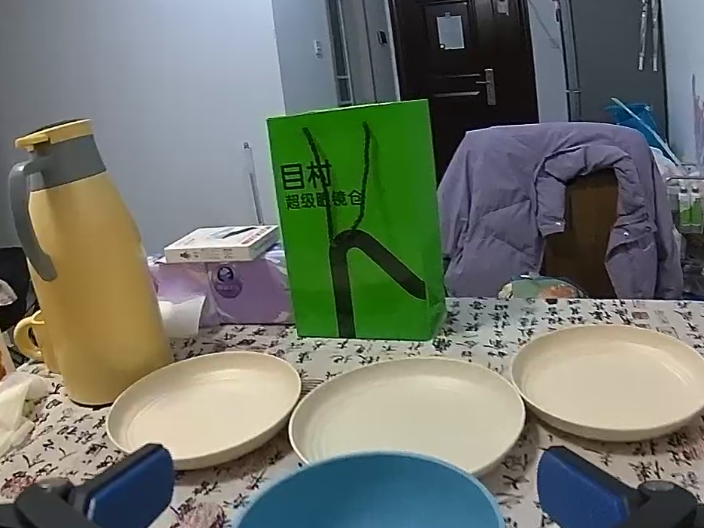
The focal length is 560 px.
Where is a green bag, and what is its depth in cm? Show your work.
Location: (353, 174)
Endpoints: (347, 107), (370, 338)
Size in pixels = √((370 - 347)² + (338 - 107)²) = 232 px
Physical size ≈ 27.7 cm
Distance from the camera = focal length · physical size / size in pixels = 560 · 27.7 / 232 = 66.9 cm
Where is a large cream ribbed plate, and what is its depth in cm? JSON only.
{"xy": [453, 411], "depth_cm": 51.7}
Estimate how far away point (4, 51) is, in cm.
320.9
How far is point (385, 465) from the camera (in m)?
0.352
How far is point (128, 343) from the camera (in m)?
0.597
